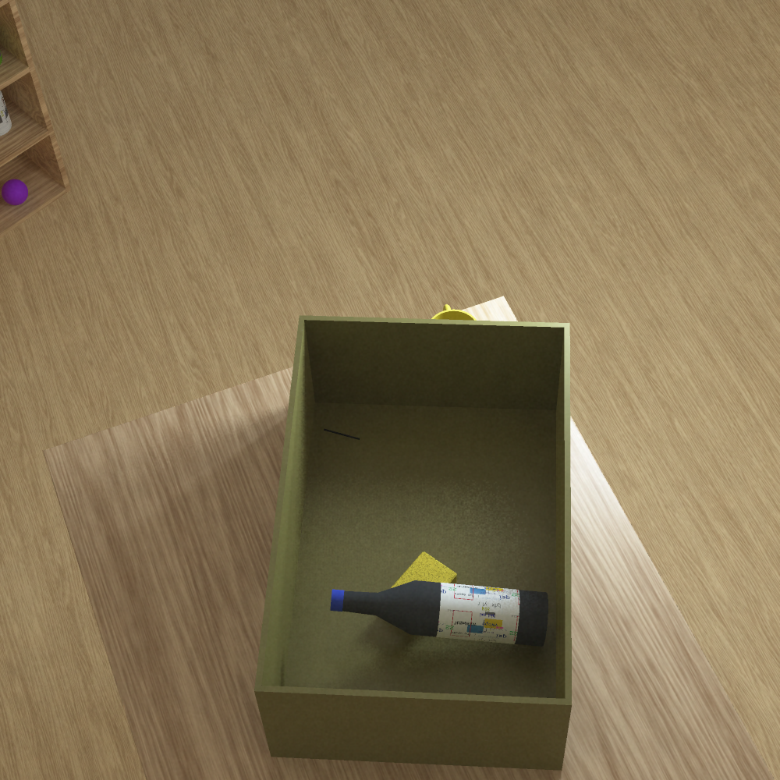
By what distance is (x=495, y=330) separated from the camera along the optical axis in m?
2.292

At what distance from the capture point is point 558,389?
2407 millimetres

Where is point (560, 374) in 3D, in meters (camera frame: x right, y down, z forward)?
(0.258, -0.024, 2.350)

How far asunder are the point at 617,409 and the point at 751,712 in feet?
2.541

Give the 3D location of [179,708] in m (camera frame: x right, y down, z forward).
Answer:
(-0.297, 0.449, 2.190)

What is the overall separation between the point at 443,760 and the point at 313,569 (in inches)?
14.11

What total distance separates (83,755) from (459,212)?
1.639 metres

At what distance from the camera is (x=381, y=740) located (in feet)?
6.798

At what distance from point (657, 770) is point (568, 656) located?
0.867 ft

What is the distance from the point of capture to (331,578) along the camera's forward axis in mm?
2297

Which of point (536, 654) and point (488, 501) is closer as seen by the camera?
point (536, 654)

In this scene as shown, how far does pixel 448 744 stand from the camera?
2.069 m

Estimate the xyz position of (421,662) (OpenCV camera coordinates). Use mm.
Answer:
(45, 389, 2215)

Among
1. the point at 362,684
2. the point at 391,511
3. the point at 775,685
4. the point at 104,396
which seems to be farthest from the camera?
the point at 104,396

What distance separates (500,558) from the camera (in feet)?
7.565

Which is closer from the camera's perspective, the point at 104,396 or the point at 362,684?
the point at 362,684

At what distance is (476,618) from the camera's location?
2.145 meters

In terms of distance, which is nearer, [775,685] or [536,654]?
[536,654]

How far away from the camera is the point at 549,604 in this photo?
7.417 ft

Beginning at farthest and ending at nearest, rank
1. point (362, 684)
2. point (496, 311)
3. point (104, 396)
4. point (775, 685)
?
1. point (104, 396)
2. point (775, 685)
3. point (496, 311)
4. point (362, 684)

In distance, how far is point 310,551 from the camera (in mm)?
2324

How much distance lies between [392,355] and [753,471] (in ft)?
4.576

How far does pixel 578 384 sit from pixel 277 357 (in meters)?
0.715
